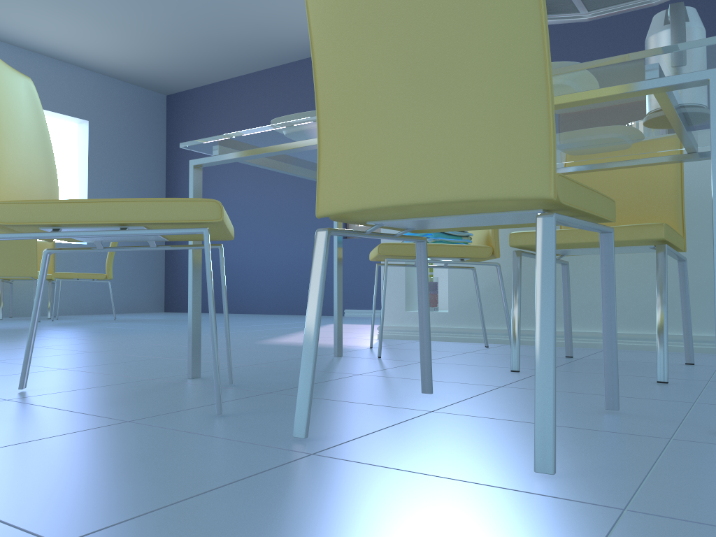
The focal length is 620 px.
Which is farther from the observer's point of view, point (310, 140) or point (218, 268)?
point (218, 268)

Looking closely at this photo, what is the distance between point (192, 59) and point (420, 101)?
18.9 feet

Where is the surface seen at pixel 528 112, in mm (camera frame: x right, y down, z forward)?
(216, -198, 785)

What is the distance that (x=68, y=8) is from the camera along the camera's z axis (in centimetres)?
498

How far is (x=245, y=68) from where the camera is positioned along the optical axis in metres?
6.30

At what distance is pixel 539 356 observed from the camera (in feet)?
2.44

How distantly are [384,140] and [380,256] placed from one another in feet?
4.19

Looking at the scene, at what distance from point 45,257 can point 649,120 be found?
1.34 metres

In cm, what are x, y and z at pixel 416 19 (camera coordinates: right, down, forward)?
(8, -33, 83)

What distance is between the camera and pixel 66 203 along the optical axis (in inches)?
41.5

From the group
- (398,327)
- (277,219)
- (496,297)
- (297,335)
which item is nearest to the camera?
(496,297)

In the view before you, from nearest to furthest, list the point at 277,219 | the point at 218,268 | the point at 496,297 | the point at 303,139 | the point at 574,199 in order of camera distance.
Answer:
the point at 574,199
the point at 303,139
the point at 496,297
the point at 277,219
the point at 218,268

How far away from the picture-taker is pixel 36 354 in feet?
7.22

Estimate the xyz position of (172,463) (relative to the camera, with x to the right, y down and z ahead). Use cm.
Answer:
(-23, 25, 78)

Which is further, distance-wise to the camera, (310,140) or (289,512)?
(310,140)

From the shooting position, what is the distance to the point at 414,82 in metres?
0.85

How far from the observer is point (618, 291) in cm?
234

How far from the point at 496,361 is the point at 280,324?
2477 millimetres

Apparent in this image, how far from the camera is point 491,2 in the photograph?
78 cm

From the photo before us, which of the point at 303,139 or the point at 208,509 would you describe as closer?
the point at 208,509

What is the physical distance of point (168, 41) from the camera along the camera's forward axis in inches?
222

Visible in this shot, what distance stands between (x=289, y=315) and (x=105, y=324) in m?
1.91

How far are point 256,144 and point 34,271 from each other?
3457mm
